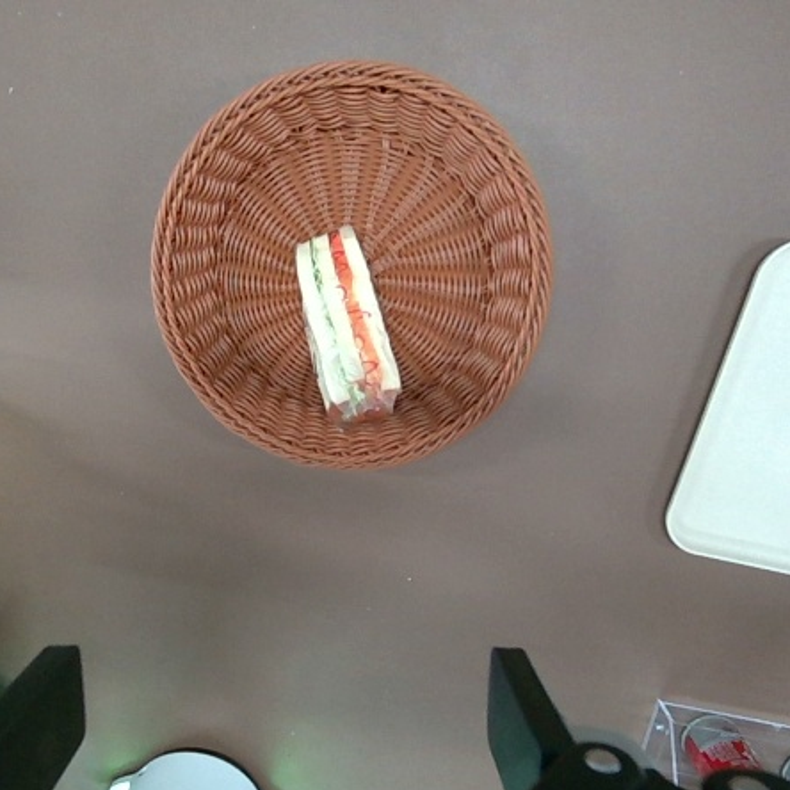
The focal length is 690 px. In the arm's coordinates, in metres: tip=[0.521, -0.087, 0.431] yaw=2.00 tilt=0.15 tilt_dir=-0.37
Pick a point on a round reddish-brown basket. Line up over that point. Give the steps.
Round reddish-brown basket: at (370, 146)
Spot straight below the gripper: (371, 392)
Gap right in the picture ≈ -0.008 m
Gap up in the picture ≈ 0.164 m
Picture right, in the arm's axes = (cos(yaw), sin(yaw)) = (cos(2.00), sin(2.00)) = (-0.416, 0.909)
Picture up, in the arm's axes = (-sin(yaw), cos(yaw)) = (-0.909, -0.416)
Move = gap right × picture right + gap up × picture up = -0.008 × (-0.416, 0.909) + 0.164 × (-0.909, -0.416) = (-0.146, -0.075) m
Goal = tip + move = (0.521, -0.087) + (-0.146, -0.075) = (0.375, -0.162) m
Length of the move = √((-0.146)² + (-0.075)²) = 0.164 m
Lined up to begin with (within 0.02 m)? 0.164 ≥ 0.02, so no
